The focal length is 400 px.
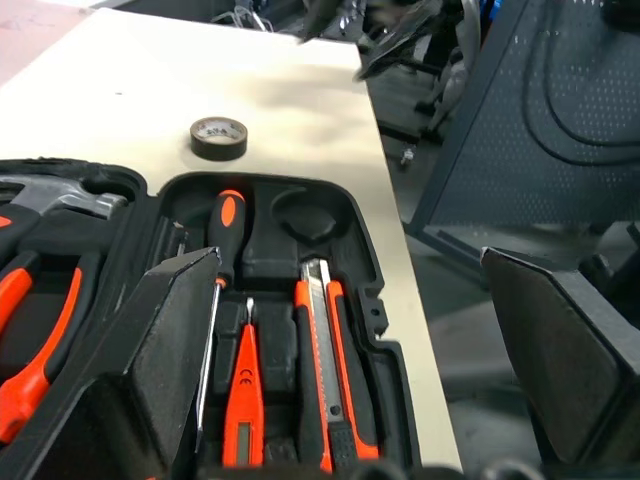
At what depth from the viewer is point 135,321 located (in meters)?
0.065

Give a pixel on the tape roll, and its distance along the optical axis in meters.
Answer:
(218, 137), 0.366 meters

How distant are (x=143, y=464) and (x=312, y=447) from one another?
0.124m

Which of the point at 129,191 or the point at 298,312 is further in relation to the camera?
the point at 129,191

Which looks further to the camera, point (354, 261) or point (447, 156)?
point (447, 156)

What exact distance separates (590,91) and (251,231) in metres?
1.143

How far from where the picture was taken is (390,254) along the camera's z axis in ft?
0.967

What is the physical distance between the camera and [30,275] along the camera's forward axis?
215mm

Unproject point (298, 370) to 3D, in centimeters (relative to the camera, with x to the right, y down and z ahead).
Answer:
(-1.1, 6.6, 20.2)

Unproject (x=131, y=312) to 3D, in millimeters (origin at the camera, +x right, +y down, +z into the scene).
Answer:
(-32, 12, 67)

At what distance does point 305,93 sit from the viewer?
466 millimetres

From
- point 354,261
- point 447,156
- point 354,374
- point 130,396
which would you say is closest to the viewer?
point 130,396

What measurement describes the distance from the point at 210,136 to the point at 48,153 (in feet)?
0.419

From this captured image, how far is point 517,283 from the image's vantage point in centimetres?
8.5

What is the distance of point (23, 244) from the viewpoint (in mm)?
221

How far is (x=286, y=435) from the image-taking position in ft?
0.604

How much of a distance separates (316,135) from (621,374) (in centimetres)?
37.1

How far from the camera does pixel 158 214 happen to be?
25.2 cm
